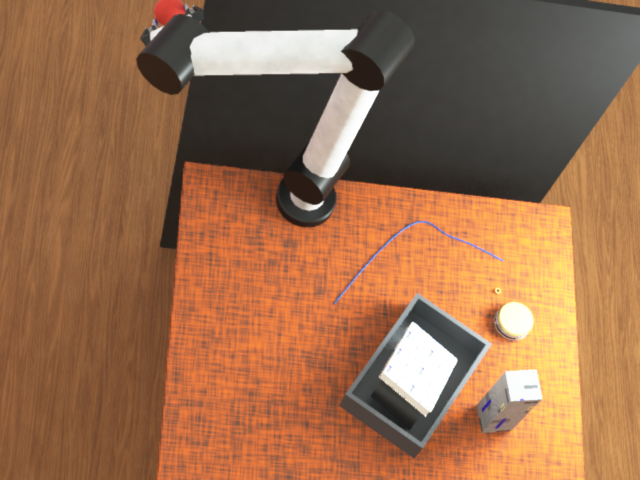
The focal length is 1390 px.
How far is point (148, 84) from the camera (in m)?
4.177
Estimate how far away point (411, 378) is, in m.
2.965
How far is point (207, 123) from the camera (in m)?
3.329
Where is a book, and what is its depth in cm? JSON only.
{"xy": [418, 368], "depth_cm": 299.6}
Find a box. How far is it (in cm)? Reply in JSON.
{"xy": [509, 401], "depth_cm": 288.1}
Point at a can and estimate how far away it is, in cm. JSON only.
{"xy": [513, 321], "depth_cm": 315.7}
